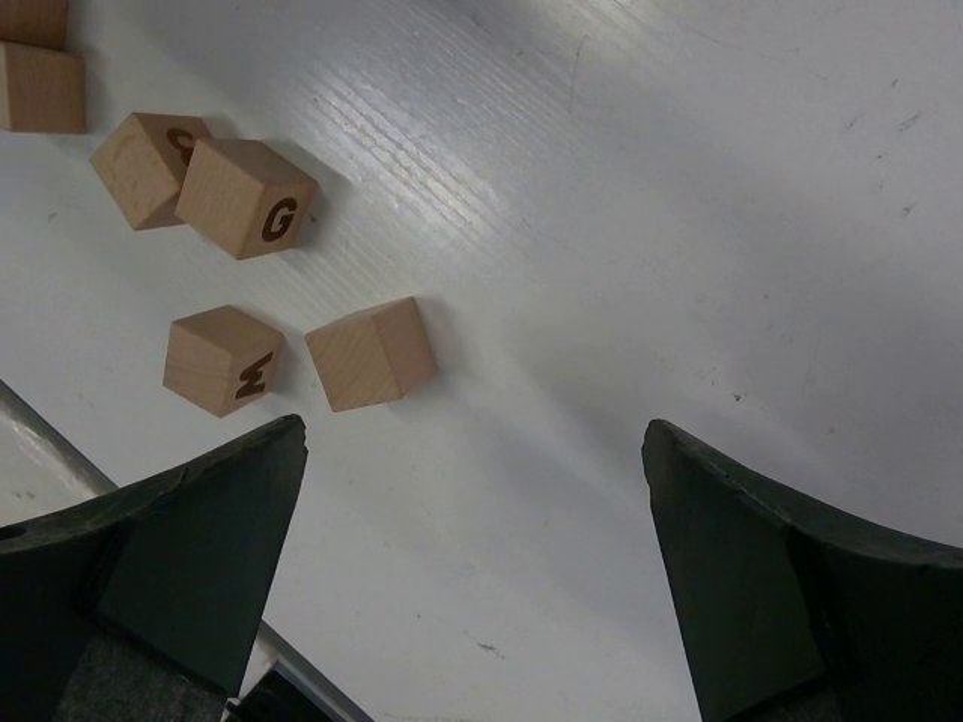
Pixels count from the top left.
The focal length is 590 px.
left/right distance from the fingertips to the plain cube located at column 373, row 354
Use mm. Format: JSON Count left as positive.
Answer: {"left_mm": 35}
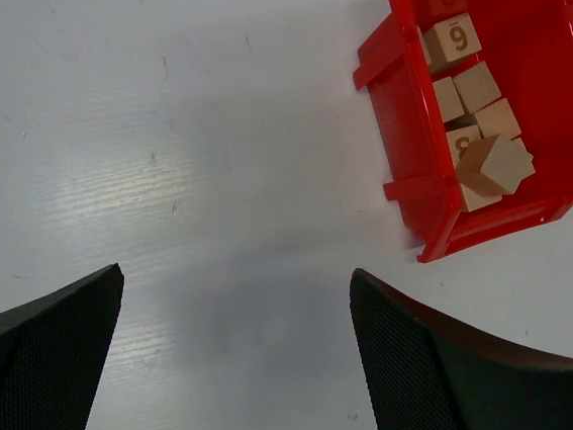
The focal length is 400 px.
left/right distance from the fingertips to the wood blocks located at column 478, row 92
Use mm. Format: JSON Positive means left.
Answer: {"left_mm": -172}
